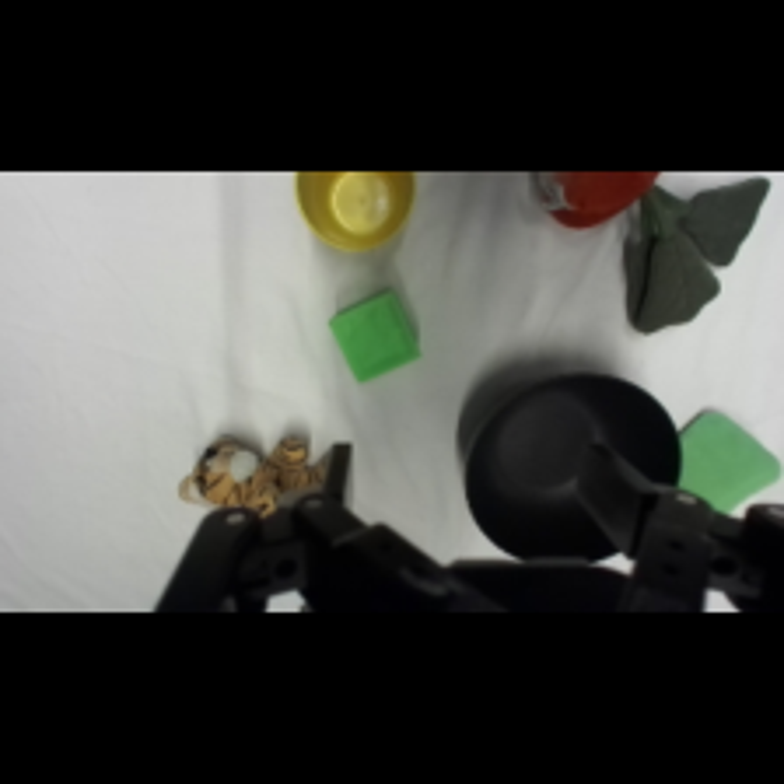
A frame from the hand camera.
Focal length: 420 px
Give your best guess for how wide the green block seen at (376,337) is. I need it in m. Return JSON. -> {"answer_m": 0.057}
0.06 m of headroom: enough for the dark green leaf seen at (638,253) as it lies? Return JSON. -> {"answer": true}
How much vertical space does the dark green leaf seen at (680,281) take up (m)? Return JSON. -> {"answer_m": 0.043}
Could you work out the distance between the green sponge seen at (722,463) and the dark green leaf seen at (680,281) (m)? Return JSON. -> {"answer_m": 0.171}
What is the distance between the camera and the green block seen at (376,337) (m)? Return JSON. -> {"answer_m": 0.329}
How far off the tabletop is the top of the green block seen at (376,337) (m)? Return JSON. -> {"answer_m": 0.052}
